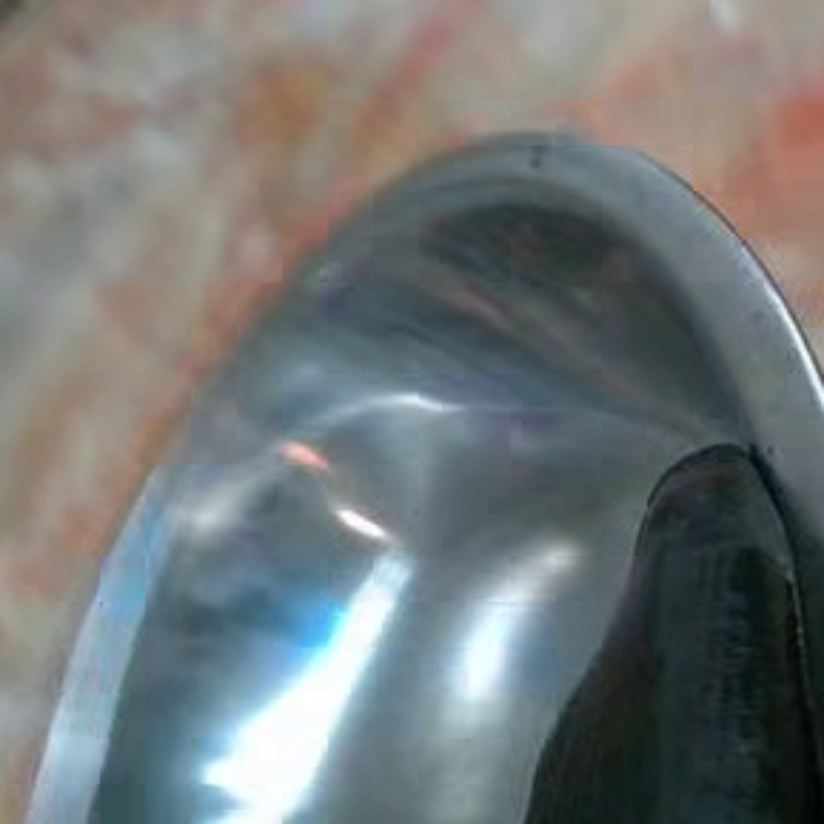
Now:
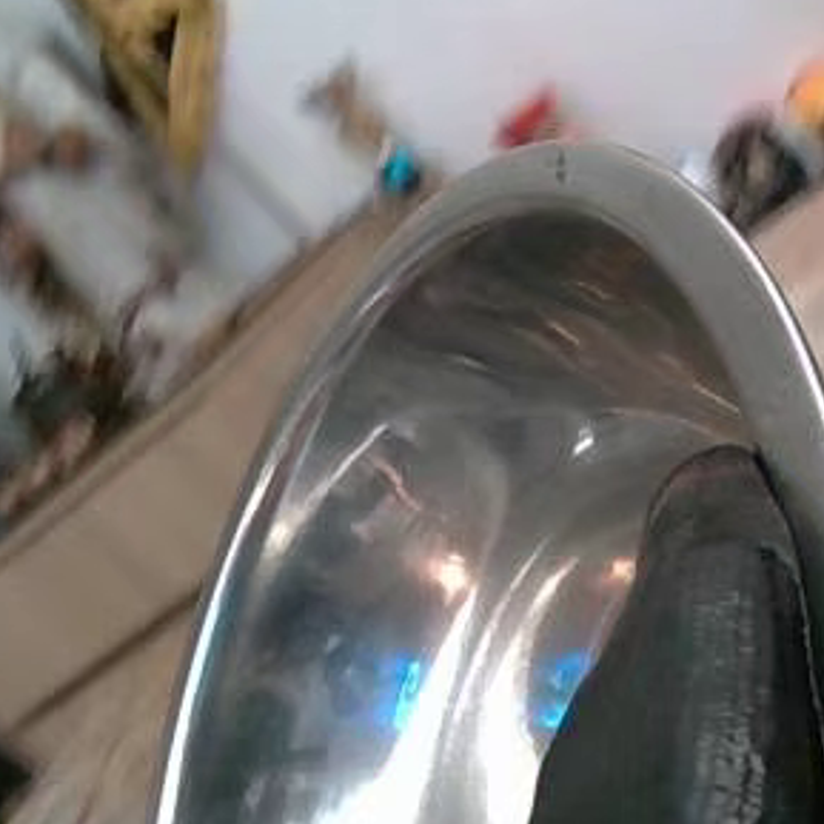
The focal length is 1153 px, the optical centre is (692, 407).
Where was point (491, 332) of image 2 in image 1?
moved
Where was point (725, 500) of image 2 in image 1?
on the gripper
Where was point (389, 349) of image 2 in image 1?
moved
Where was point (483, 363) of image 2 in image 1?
moved
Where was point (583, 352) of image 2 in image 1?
moved
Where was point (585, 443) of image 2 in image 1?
moved
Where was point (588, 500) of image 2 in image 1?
moved
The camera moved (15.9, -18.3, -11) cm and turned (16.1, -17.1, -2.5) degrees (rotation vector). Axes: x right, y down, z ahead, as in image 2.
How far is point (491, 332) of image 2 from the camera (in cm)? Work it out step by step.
Match in image 1: it moved, so can't triangulate
Estimated depth: about 16.6 cm
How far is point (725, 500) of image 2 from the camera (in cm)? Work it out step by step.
Match in image 1: it moves with the camera, so can't triangulate
Estimated depth: about 8.4 cm
